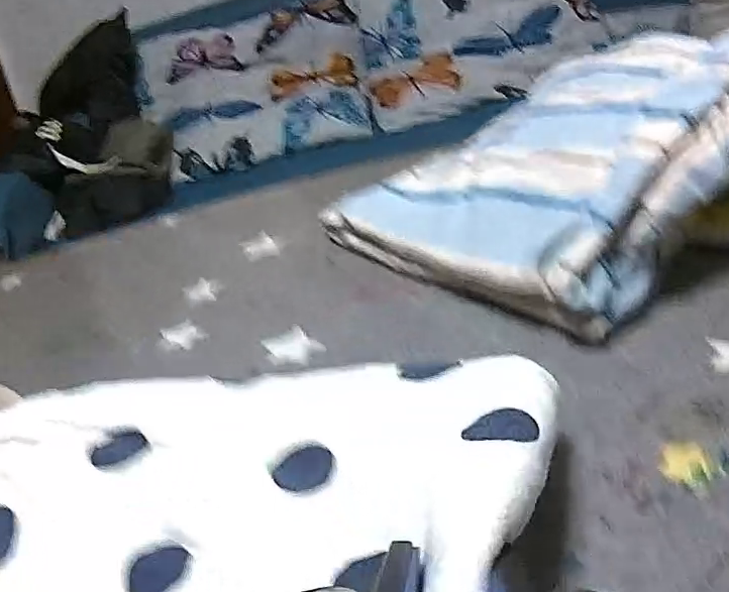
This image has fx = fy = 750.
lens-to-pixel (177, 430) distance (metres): 0.23
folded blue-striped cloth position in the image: (597, 186)
